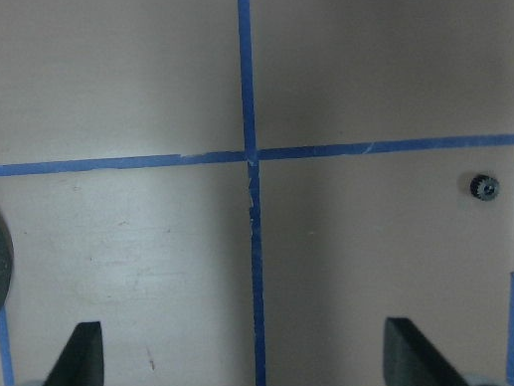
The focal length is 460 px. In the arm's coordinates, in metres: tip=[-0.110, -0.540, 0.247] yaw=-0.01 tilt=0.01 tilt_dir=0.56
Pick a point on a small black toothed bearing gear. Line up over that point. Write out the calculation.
Small black toothed bearing gear: pixel (485, 187)
Where the gripper would land: (218, 197)
Offset right in the image ≈ 0.238 m
Offset up in the image ≈ 0.003 m
Image right, in the arm's axes = (cos(yaw), sin(yaw)) = (cos(-0.01), sin(-0.01)) = (1.000, -0.010)
Image up, in the arm's axes = (-sin(yaw), cos(yaw)) = (0.010, 1.000)
Move = offset right × image right + offset up × image up = 0.238 × (1.000, -0.010) + 0.003 × (0.010, 1.000) = (0.238, 0.001) m
Goal = tip + move = (-0.110, -0.540) + (0.238, 0.001) = (0.128, -0.539) m
Length of the move = √(0.238² + 0.001²) = 0.238 m
Lined up before the move (within 0.02 m)? 0.238 ≥ 0.02, so no
